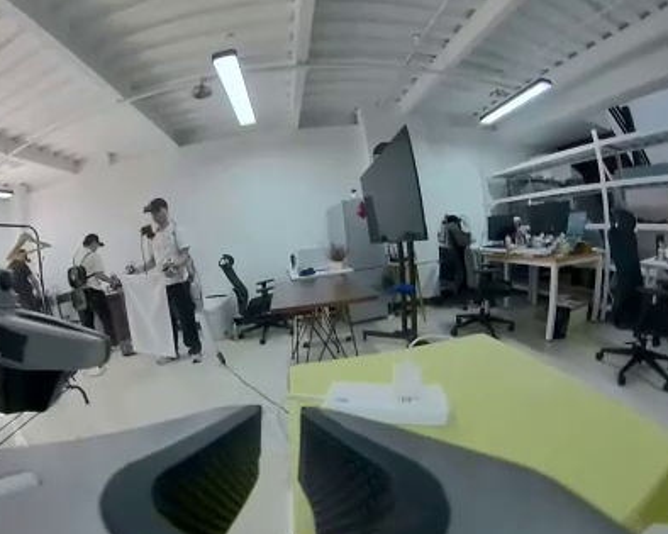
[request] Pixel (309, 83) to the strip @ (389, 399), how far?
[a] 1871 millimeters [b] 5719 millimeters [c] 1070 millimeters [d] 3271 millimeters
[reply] d
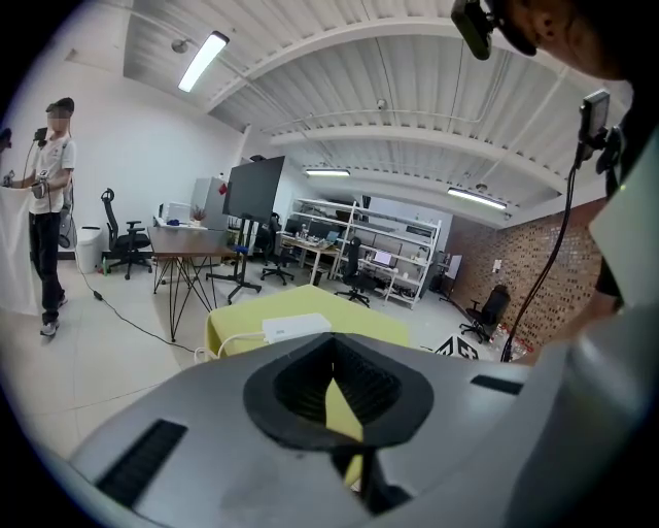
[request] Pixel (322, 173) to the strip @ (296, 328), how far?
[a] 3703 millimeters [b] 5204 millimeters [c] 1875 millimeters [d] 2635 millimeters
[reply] a
